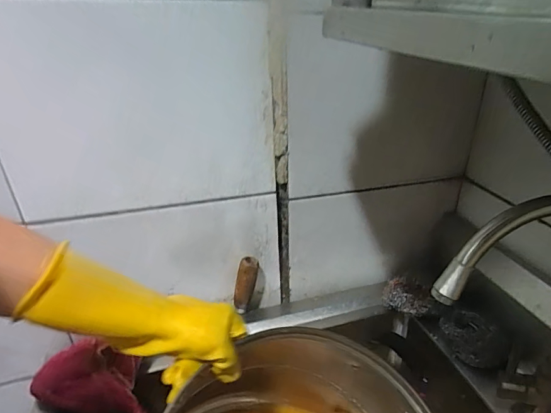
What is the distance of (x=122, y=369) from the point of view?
0.580 meters

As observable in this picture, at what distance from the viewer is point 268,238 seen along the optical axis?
2.185ft

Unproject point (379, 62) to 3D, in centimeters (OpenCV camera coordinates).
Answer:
(13.3, -18.0, 52.0)

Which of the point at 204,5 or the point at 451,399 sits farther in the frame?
the point at 451,399

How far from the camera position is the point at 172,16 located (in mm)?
501

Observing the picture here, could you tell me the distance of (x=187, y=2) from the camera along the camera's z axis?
0.497 metres

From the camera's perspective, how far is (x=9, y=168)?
53.9cm

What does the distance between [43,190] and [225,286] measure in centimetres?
26.9

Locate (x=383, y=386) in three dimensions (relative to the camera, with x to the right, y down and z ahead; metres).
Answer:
(0.160, 0.268, 0.568)

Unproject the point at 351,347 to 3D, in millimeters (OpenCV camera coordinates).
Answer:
(108, 199, 547)

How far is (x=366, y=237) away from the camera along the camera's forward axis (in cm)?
70.2

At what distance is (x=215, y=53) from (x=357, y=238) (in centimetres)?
36.3

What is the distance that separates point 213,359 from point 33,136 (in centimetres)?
34.4

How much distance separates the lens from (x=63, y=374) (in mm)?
542

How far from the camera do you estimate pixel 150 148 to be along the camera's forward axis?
1.837 ft

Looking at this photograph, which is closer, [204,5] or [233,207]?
[204,5]

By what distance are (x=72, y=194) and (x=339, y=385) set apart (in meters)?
0.463

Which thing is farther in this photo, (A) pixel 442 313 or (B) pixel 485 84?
(A) pixel 442 313

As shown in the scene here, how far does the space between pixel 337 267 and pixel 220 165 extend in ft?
0.914

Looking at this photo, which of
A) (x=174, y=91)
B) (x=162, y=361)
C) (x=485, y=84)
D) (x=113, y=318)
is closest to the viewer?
(x=113, y=318)

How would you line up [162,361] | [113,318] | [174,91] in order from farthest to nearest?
[162,361], [174,91], [113,318]

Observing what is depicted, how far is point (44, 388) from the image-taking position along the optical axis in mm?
532

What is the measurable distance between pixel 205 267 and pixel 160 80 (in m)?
0.265
